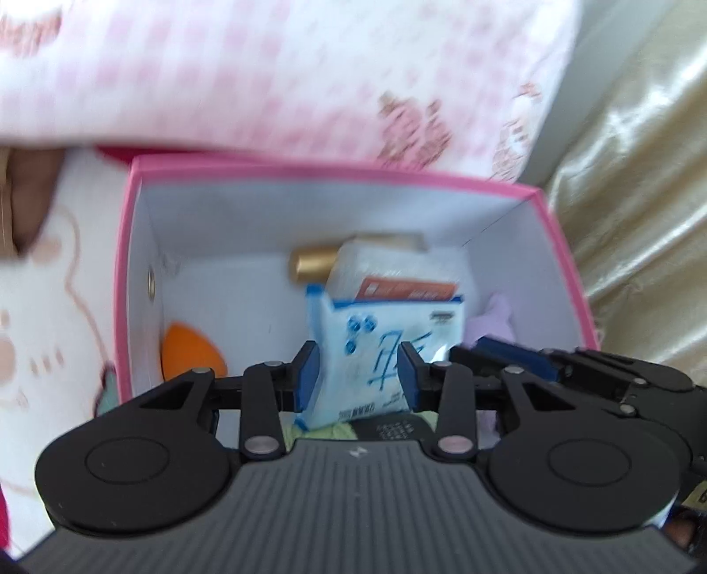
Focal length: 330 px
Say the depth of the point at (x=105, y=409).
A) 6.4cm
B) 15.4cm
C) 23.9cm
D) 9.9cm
B
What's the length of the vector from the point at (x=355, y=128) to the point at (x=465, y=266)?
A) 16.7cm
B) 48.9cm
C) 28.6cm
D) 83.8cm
A
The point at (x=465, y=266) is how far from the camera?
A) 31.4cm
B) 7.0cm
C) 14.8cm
A
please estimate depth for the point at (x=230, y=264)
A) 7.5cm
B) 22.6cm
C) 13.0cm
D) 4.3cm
B
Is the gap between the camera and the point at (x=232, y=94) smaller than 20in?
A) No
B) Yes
B
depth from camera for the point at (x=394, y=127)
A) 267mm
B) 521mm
A
